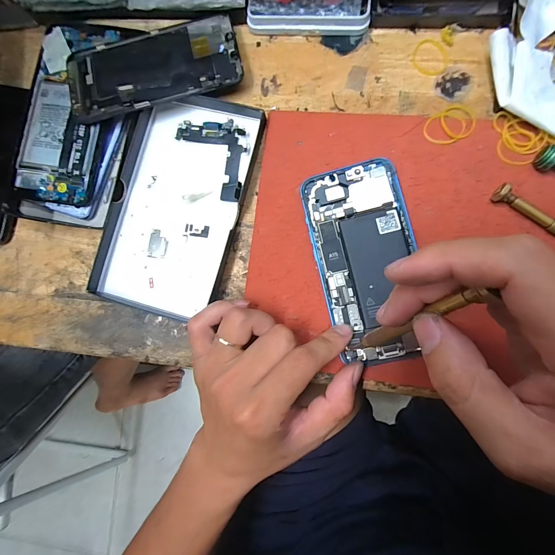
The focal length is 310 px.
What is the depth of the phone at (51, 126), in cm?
26.3
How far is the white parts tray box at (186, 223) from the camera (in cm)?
25.9
